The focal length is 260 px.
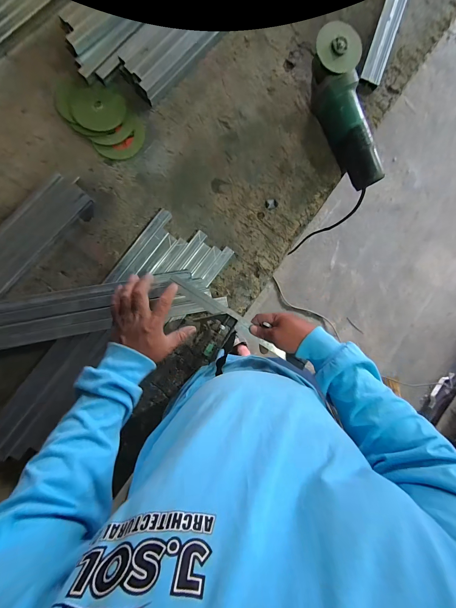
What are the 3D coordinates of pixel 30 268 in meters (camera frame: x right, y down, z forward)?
(-0.373, -0.067, 0.499)

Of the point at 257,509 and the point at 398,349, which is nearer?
the point at 257,509

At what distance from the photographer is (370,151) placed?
49.6cm

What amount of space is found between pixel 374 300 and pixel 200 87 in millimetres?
1185

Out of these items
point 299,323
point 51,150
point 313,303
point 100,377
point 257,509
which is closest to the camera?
point 257,509

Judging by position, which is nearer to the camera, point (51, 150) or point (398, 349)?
point (51, 150)

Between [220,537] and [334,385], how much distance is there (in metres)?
0.286

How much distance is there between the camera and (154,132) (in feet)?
1.730

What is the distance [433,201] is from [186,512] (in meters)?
1.705

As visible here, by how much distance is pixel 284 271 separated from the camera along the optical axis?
1282mm

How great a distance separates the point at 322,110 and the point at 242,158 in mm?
181

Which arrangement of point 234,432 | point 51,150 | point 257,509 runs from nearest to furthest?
point 257,509
point 234,432
point 51,150

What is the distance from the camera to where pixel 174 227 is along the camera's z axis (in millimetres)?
531

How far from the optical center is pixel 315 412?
1.097 ft

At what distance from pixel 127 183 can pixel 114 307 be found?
0.258 metres

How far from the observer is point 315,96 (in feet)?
1.707

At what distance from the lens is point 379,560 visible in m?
0.165

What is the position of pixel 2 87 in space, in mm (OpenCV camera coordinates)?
(-435, -418, 511)

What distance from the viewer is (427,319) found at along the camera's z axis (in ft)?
4.355

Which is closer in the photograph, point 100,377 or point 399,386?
point 100,377

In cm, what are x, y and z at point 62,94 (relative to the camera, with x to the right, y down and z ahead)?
(-31.8, -40.2, 50.8)

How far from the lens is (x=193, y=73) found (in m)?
0.538

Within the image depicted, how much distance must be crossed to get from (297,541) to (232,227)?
0.481 meters
